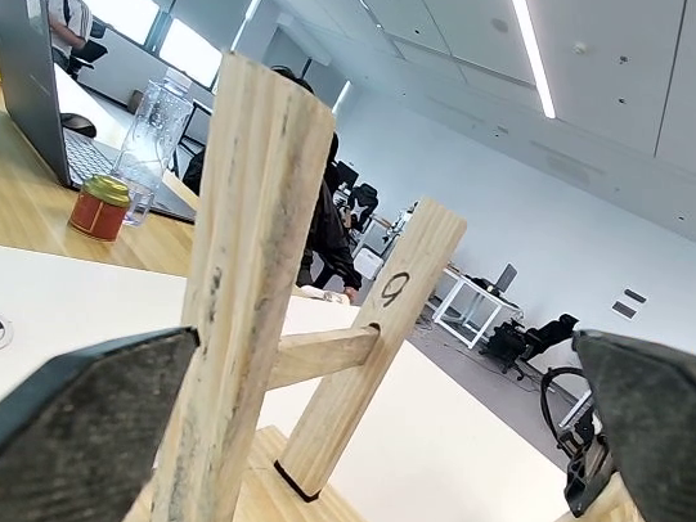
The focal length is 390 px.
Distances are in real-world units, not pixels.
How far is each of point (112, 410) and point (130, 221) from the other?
594 mm

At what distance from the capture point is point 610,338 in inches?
3.05

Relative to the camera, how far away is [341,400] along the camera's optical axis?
238mm

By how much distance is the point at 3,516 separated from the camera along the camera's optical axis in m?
0.05

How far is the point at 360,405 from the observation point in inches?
9.35

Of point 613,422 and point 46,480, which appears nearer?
point 46,480

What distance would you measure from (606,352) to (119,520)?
0.322ft

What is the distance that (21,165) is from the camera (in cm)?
56.6

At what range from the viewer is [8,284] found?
32.3 centimetres

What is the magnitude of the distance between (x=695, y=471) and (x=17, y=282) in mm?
423

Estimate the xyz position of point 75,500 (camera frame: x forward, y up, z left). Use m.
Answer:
(0.056, -0.035, 0.039)

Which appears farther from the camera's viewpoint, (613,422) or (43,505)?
(613,422)

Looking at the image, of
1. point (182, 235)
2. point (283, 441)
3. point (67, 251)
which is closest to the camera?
point (283, 441)

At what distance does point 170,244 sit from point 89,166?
0.21m

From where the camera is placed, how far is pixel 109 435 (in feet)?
0.21

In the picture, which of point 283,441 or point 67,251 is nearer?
point 283,441

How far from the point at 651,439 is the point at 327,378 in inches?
7.90

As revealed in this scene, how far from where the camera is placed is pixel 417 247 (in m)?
0.22

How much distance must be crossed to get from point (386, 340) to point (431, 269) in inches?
2.00

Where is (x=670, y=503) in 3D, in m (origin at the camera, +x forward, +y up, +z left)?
(0.054, -0.038, -0.050)

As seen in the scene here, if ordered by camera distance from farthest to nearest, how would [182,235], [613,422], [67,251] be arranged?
1. [182,235]
2. [67,251]
3. [613,422]

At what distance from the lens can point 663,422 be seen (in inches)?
2.25

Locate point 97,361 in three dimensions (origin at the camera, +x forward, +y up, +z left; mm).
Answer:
(63, -16, 39)
